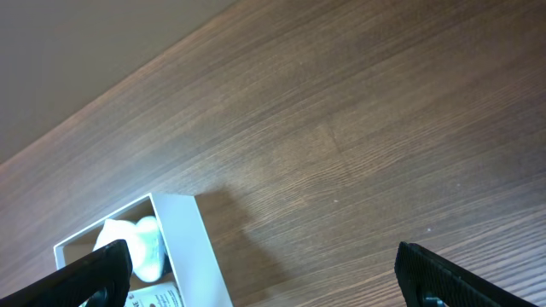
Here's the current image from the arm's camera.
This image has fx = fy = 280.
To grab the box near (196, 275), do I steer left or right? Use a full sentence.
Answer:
With the gripper as reference, the box sits to the left.
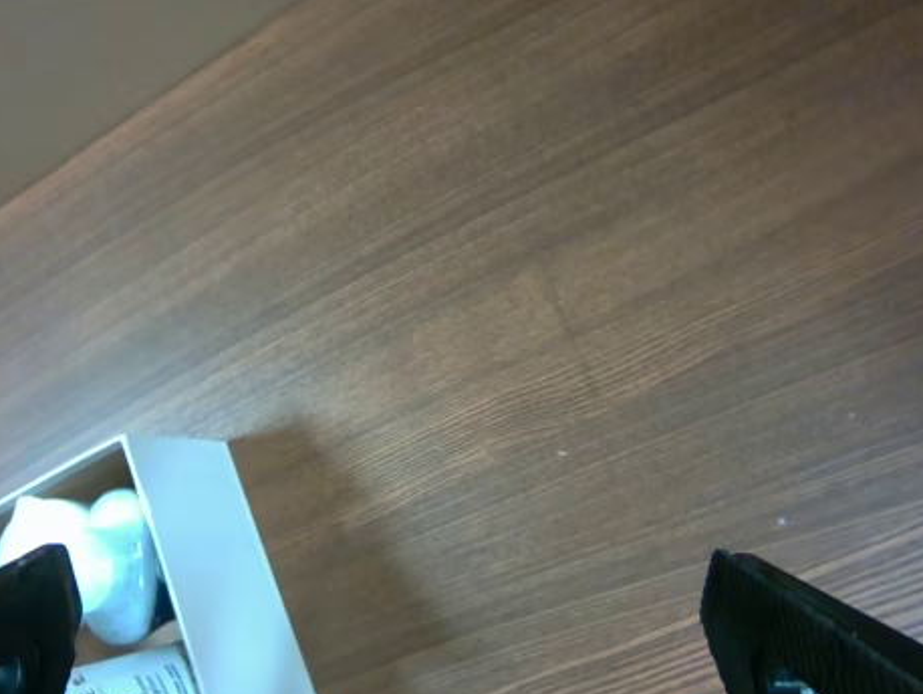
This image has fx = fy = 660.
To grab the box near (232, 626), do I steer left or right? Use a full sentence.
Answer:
With the gripper as reference, the box sits to the left.
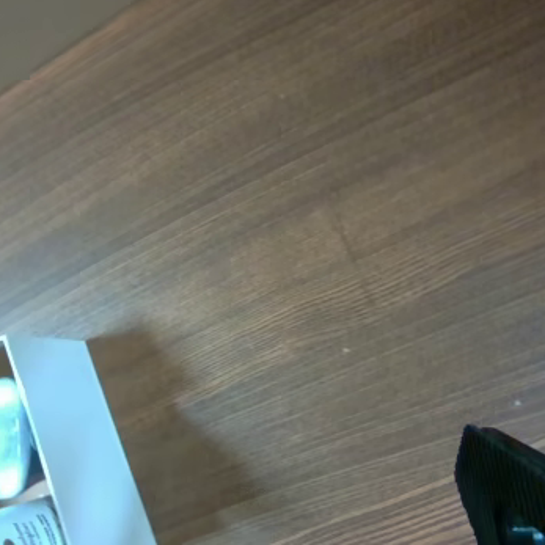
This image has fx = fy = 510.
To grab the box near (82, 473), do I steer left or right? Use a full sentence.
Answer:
With the gripper as reference, the box sits to the left.
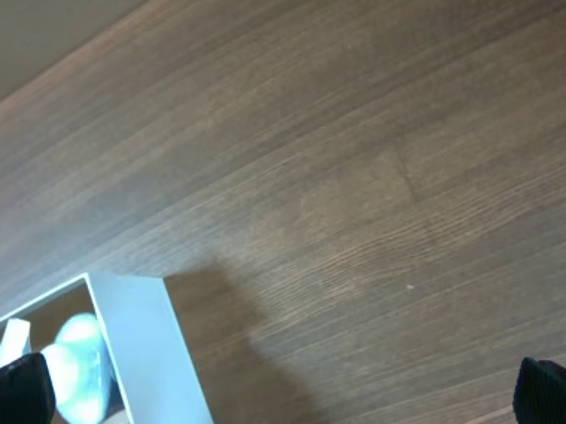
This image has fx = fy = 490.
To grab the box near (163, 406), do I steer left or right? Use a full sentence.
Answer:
With the gripper as reference, the box sits to the left.
